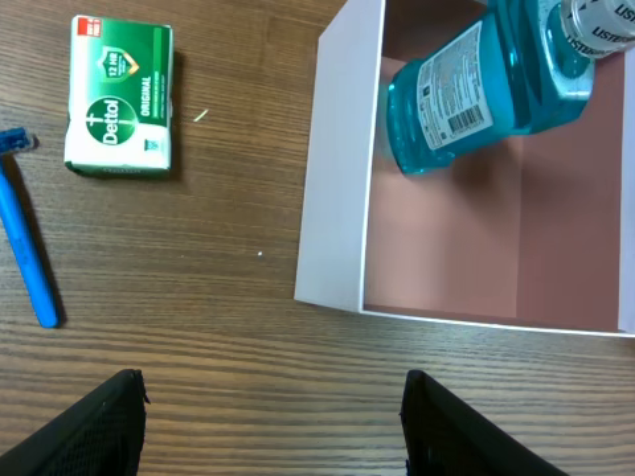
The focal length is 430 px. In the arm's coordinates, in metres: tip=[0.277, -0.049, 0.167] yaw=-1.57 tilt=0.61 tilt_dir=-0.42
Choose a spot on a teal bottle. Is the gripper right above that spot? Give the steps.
Teal bottle: pixel (500, 86)
Going straight down, the gripper lands at: (193, 318)
Error right in the picture: about 0.144 m
Error up in the picture: about 0.126 m
Picture right, in the arm's axes = (cos(yaw), sin(yaw)) = (cos(-1.57), sin(-1.57)) = (0.001, -1.000)
Picture up, in the arm's axes = (-sin(yaw), cos(yaw)) = (1.000, 0.001)
Move = error right * picture right + error up * picture up = 0.144 * (0.001, -1.000) + 0.126 * (1.000, 0.001) = (0.126, -0.144) m
Goal = tip + move = (0.277, -0.049) + (0.126, -0.144) = (0.403, -0.193) m
Length of the move = sqrt(0.126^2 + (-0.144)^2) = 0.191 m
Lined up (within 0.02 m)? 0.191 >= 0.02, so no
